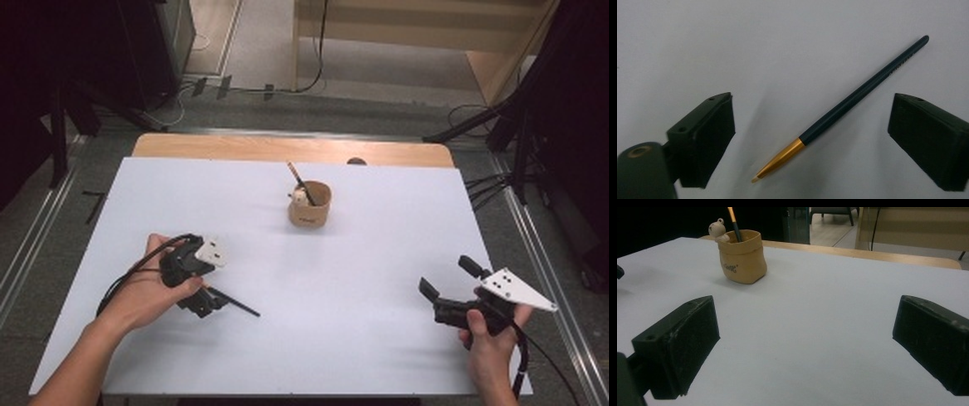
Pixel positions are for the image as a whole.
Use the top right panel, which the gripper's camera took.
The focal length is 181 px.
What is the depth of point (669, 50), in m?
0.136
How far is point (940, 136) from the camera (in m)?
0.065
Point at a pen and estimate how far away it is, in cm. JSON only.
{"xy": [848, 103], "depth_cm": 11.7}
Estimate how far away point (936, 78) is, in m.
0.120
